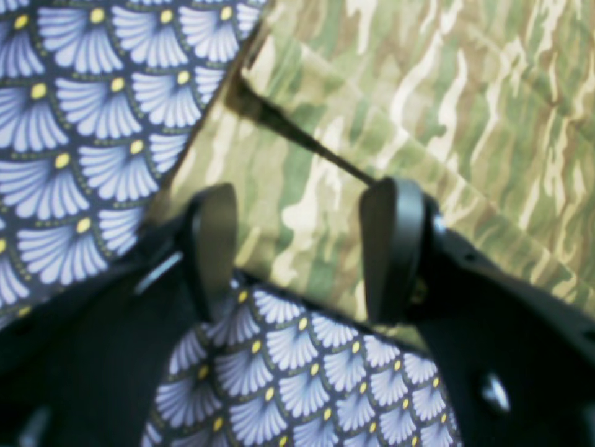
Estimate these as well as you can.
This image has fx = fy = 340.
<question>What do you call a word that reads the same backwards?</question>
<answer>A palindrome</answer>
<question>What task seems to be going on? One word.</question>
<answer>Folding</answer>
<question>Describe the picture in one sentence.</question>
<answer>Two dark, blurry gripper fingers are over a folded camouflage-patterned cloth lying on a dark blue fabric with white fan shapes and yellow dots.</answer>
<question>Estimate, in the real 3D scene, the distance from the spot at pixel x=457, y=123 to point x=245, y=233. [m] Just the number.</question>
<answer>0.170</answer>
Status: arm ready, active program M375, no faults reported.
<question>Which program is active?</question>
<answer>The active program is M375.</answer>
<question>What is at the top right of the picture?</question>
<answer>It is a folded piece of camouflage-patterned cloth.</answer>
